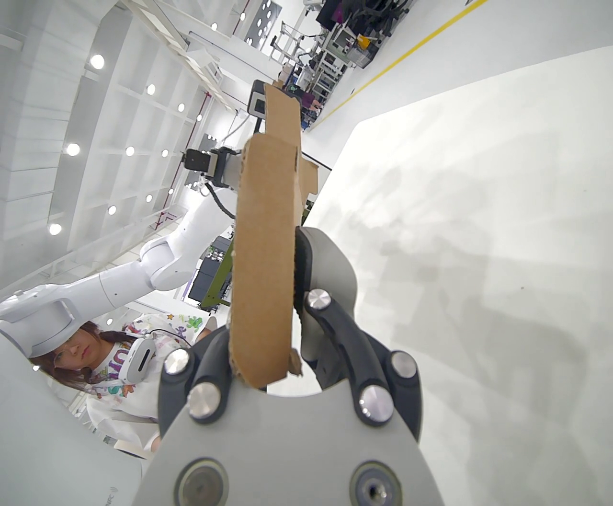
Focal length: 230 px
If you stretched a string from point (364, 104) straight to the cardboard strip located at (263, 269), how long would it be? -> 7.9 ft.
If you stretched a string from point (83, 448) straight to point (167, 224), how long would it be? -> 22.1 ft.
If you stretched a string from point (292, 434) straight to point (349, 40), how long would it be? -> 10.0 ft.
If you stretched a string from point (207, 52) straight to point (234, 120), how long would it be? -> 5.8 ft.
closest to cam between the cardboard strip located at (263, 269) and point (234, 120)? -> The cardboard strip located at (263, 269).
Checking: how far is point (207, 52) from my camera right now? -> 12.0 ft.
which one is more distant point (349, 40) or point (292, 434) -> Point (349, 40).
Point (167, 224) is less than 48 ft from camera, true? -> Yep.
